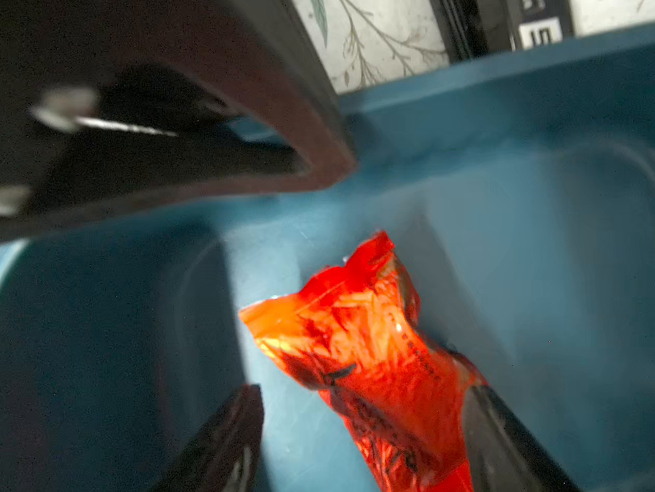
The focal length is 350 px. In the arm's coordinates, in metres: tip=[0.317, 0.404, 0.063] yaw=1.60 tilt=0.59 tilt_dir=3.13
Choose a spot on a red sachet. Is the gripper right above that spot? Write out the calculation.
Red sachet: at (338, 334)
Where the gripper would land: (369, 392)
Error right in the picture ≈ -0.010 m
Error up in the picture ≈ 0.015 m
Picture right, in the arm's axes = (cos(yaw), sin(yaw)) = (cos(1.60), sin(1.60)) = (-0.029, 1.000)
Picture up, in the arm's axes = (-sin(yaw), cos(yaw)) = (-1.000, -0.029)
Move = error right × picture right + error up × picture up = -0.010 × (-0.029, 1.000) + 0.015 × (-1.000, -0.029) = (-0.015, -0.010) m
New position = tip + move = (0.317, 0.404) + (-0.015, -0.010) = (0.302, 0.394) m
Length of the move = √((-0.015)² + (-0.010)²) = 0.018 m
Lined up (within 0.02 m)? 0.018 < 0.02, so yes
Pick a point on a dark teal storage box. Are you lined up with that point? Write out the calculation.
Dark teal storage box: at (621, 193)
Where the gripper would land: (369, 392)
Error right in the picture ≈ 0.107 m
Error up in the picture ≈ 0.062 m
Picture right, in the arm's axes = (cos(yaw), sin(yaw)) = (cos(1.60), sin(1.60)) = (-0.029, 1.000)
Picture up, in the arm's axes = (-sin(yaw), cos(yaw)) = (-1.000, -0.029)
Move = error right × picture right + error up × picture up = 0.107 × (-0.029, 1.000) + 0.062 × (-1.000, -0.029) = (-0.065, 0.105) m
New position = tip + move = (0.317, 0.404) + (-0.065, 0.105) = (0.252, 0.509) m
Length of the move = √((-0.065)² + 0.105²) = 0.123 m
Lined up (within 0.02 m)? 0.123 ≥ 0.02, so no
